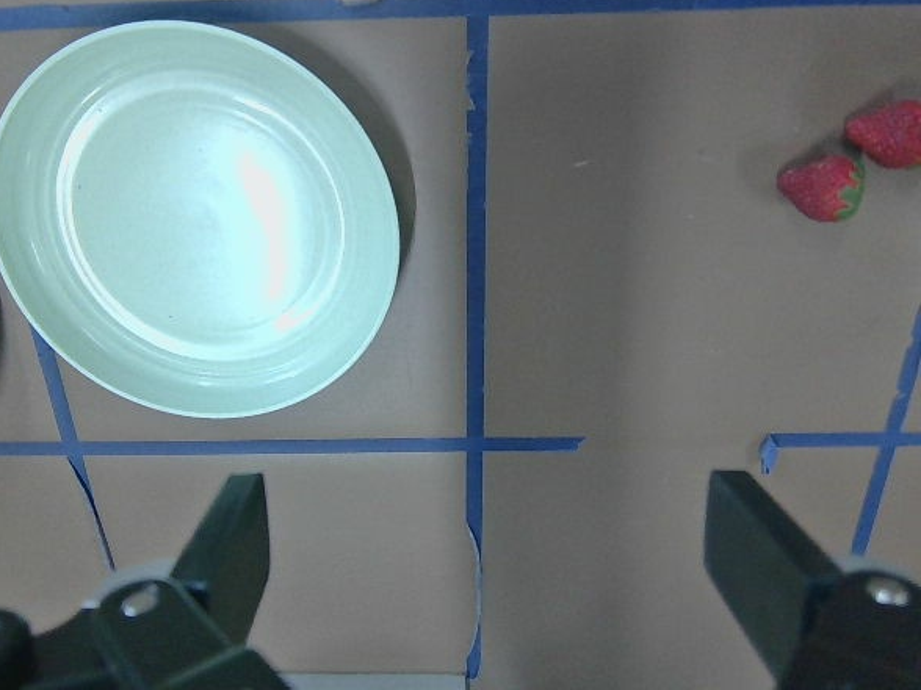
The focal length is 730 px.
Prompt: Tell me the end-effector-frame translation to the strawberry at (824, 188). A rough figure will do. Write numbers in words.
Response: Right: six inches, up: two inches, forward: eight inches

